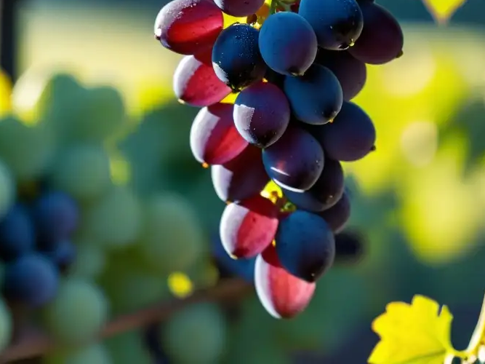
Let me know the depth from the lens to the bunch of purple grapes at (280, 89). The depth is 412 millimeters.
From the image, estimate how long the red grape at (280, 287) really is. I'd guess 23 millimeters.
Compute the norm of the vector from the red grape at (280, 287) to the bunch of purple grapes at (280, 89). Somewhere around 68 millimeters.
